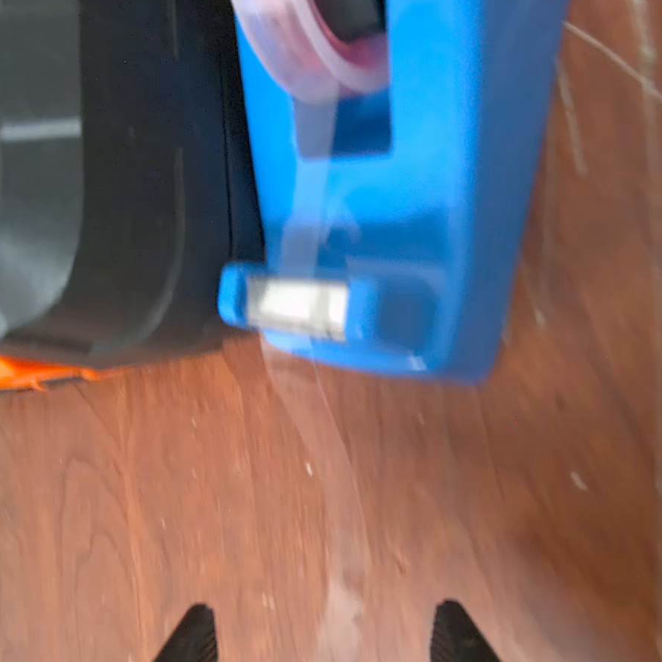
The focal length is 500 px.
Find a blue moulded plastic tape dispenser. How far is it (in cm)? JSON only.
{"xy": [398, 10], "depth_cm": 8.1}
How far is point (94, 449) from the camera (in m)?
0.19
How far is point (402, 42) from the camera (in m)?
0.08
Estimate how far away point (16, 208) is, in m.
0.09
